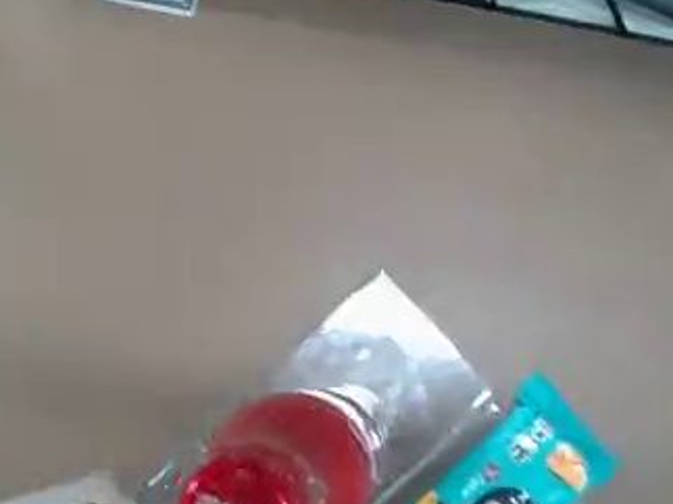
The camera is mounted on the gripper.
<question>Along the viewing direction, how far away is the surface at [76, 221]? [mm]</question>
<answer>532 mm</answer>
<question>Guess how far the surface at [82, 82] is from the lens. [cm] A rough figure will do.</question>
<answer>55 cm</answer>
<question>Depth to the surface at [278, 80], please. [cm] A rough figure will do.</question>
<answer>54 cm</answer>
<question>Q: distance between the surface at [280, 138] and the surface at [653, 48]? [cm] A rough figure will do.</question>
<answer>24 cm</answer>
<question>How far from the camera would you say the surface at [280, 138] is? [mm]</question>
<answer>530 mm</answer>
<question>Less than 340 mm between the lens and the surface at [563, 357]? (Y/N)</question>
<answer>N</answer>
